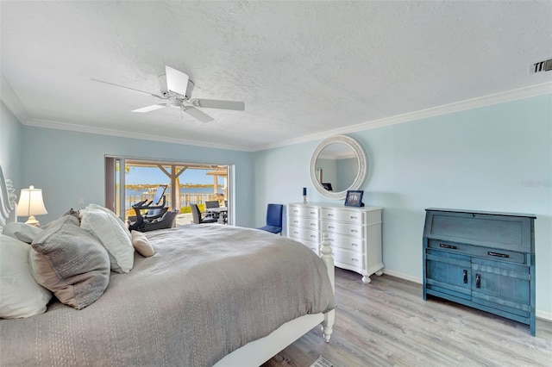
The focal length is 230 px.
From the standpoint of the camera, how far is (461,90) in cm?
241

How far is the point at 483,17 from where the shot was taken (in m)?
1.39

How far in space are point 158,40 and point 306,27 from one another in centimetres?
101

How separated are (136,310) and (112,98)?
2.40 m

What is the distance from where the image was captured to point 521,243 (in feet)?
7.03

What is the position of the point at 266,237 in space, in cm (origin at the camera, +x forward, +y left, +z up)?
(223, 10, -53)

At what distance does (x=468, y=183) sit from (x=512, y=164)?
43 centimetres

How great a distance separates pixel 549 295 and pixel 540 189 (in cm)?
109

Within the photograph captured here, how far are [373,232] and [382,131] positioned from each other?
1563 millimetres

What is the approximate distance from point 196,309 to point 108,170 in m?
3.96

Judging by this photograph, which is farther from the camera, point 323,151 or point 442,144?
point 323,151

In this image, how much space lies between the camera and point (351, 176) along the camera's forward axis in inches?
152

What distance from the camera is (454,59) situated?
1.84 metres

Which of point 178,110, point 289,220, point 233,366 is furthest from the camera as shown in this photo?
point 289,220

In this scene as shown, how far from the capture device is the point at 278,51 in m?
1.70

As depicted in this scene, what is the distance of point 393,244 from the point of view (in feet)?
11.1

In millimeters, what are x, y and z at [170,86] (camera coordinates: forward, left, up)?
(1828, 856, 786)

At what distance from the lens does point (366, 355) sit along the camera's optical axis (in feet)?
6.07

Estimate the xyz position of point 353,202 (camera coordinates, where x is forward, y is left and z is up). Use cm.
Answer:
(364, -124, -31)

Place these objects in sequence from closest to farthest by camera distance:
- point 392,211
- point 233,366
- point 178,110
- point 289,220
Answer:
point 233,366 → point 178,110 → point 392,211 → point 289,220

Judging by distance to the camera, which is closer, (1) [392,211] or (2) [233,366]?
(2) [233,366]

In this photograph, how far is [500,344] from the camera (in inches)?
77.0

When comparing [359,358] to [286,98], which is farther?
[286,98]
